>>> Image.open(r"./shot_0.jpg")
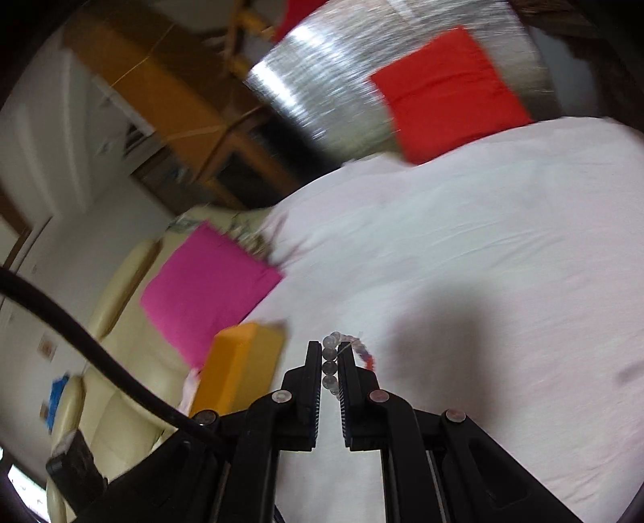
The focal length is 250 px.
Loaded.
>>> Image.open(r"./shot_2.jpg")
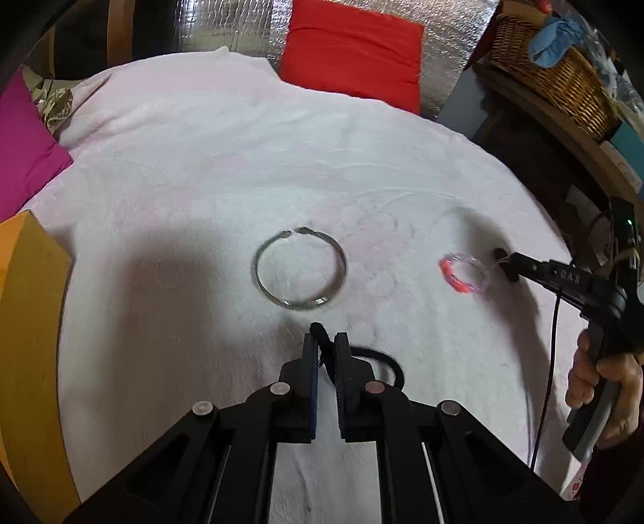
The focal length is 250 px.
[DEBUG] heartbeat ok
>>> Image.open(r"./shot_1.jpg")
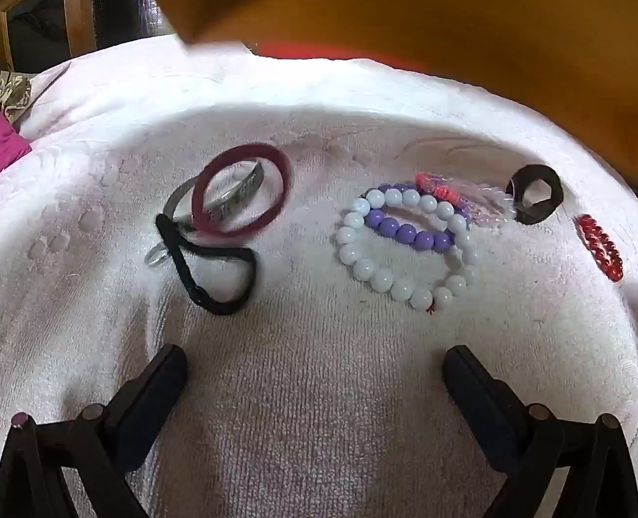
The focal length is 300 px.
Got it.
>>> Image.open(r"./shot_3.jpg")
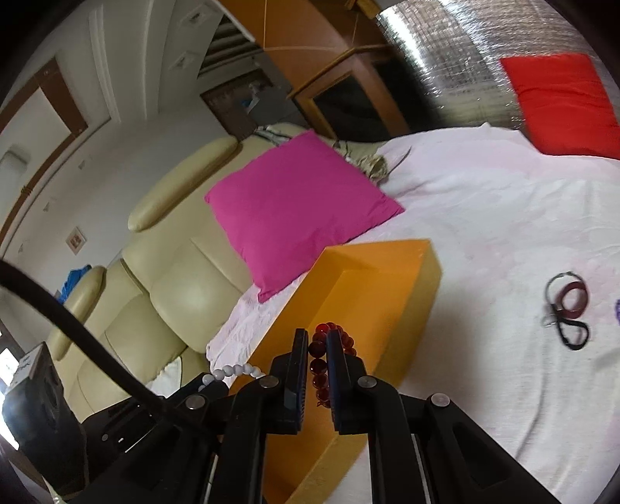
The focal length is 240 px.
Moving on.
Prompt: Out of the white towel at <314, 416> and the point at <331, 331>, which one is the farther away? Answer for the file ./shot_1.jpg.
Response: point at <331, 331>

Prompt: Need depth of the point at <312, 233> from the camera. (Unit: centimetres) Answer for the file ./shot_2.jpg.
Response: 18.0

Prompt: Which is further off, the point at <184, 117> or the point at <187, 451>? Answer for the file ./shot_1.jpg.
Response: point at <184, 117>

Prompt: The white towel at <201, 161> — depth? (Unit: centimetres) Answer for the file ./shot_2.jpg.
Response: 20.7

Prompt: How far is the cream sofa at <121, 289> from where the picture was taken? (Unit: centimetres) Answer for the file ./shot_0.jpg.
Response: 72.6

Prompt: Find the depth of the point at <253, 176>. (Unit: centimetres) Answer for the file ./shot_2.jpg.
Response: 20.3

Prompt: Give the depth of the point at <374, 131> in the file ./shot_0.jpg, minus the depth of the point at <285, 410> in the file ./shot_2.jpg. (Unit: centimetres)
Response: 74.6

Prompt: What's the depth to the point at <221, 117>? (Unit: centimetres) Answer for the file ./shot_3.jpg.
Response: 356.9

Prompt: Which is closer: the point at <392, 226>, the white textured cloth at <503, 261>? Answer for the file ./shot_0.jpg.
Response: white textured cloth at <503, 261>

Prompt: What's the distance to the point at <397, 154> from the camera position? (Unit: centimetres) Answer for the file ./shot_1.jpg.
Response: 20.8

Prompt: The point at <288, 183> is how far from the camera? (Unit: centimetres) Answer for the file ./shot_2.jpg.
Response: 20.5

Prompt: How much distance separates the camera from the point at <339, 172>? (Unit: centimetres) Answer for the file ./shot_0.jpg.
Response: 64.1

